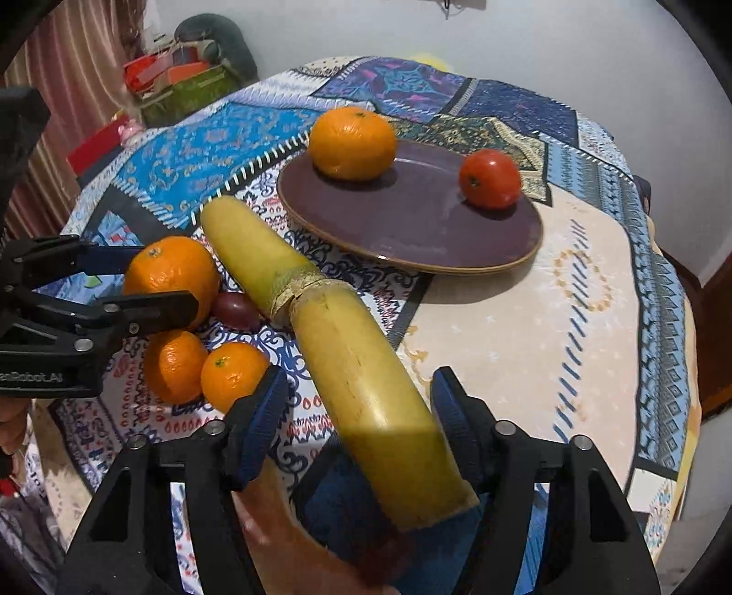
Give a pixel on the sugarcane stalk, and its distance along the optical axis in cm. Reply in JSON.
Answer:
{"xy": [320, 321], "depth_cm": 11.2}

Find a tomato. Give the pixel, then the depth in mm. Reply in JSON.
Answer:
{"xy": [490, 179], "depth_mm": 169}

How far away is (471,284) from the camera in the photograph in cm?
15.4

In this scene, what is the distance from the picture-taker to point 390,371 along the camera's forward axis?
3.99 inches

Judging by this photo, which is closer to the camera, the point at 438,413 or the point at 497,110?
the point at 438,413

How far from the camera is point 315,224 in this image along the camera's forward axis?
146 millimetres

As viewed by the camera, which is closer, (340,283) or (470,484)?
(470,484)

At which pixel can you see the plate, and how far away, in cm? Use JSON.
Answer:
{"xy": [412, 224], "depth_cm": 17.6}

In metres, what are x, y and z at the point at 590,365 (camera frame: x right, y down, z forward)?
(0.138, 0.037, 0.123)

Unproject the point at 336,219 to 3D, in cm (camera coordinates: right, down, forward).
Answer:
(-1.4, -5.2, 17.2)

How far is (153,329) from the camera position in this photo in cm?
9.9

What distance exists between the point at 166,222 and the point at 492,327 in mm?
269

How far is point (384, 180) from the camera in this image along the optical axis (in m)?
0.209

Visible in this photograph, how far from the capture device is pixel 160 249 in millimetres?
125

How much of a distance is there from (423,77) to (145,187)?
0.474m

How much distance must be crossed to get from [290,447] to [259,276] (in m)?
0.080

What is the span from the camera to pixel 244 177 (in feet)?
0.696

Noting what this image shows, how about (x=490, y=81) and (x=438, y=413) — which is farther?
(x=490, y=81)

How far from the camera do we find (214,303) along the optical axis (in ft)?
0.461

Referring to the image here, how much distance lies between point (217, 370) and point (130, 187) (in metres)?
0.290
